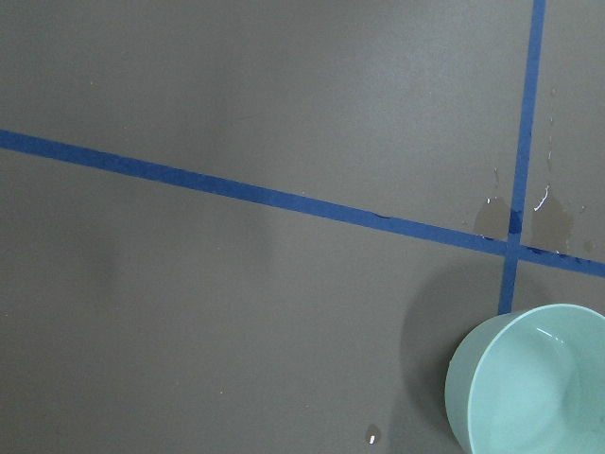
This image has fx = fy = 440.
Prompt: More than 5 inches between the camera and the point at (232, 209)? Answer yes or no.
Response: yes

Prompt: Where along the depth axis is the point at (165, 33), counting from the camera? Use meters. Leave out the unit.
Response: 0.259

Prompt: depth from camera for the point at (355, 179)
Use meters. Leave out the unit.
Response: 0.277

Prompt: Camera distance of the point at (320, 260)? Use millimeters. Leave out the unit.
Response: 270

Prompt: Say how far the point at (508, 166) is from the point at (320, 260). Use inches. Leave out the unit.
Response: 5.7

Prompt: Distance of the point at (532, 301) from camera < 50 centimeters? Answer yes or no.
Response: yes

